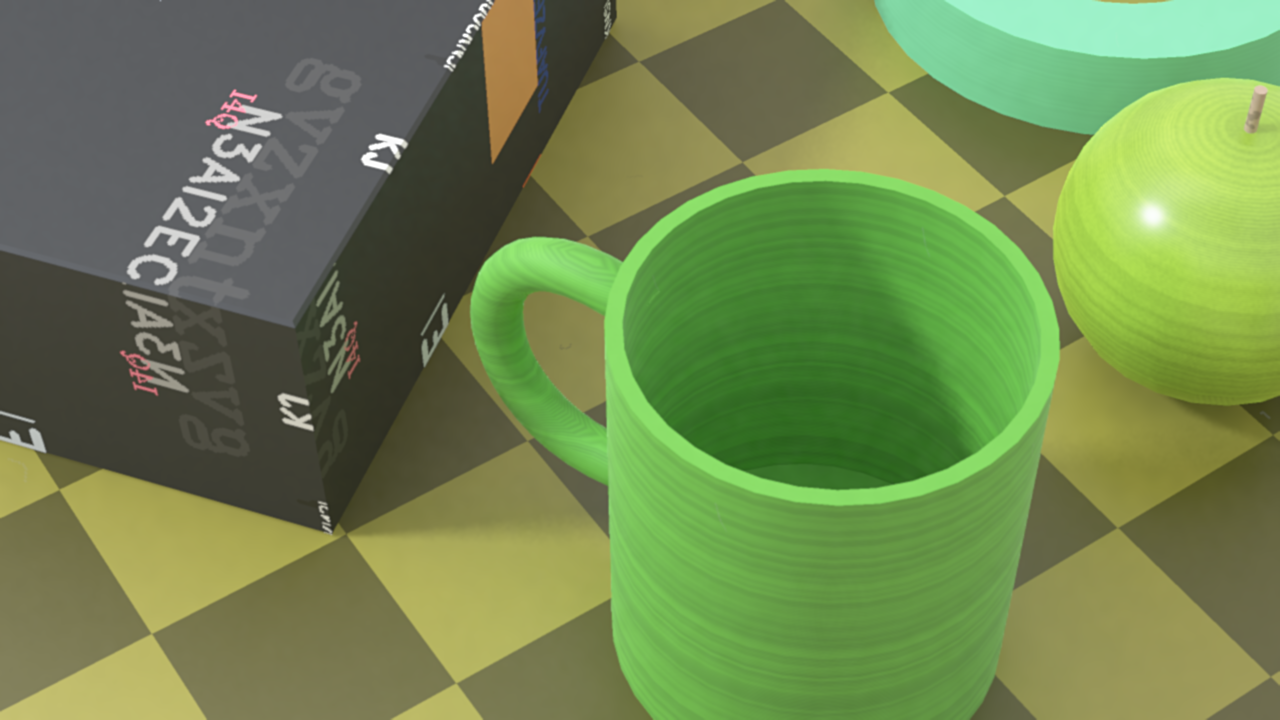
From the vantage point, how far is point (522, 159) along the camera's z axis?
50.9 cm

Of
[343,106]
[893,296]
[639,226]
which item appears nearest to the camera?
[893,296]

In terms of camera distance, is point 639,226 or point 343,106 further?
point 639,226

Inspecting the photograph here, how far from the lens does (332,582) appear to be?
1.453 ft

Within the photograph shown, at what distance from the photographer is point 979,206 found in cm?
51.2

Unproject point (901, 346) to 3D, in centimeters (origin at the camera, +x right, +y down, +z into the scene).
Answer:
(4.9, -0.3, 42.3)

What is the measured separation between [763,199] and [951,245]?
0.112ft

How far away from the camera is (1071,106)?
52.3 cm

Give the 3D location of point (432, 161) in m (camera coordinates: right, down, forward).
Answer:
(-0.042, -0.040, 0.452)

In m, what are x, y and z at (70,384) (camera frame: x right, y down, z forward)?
(-0.112, 0.005, 0.442)

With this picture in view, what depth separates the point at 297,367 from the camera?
1.352 feet

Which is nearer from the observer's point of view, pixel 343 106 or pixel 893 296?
pixel 893 296

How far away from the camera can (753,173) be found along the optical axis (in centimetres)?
51.9

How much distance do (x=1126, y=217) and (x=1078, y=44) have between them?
0.087m

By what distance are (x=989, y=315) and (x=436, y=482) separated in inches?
4.91

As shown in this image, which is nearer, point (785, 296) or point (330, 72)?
point (785, 296)

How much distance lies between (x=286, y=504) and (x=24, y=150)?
0.281 feet

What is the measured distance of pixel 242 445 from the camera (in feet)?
1.434

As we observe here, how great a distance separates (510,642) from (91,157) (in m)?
0.123

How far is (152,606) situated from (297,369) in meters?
0.063

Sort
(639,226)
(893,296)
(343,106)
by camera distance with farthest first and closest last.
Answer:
1. (639,226)
2. (343,106)
3. (893,296)

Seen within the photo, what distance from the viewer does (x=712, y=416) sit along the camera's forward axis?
43.8 cm

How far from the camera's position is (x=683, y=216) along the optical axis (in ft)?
1.284
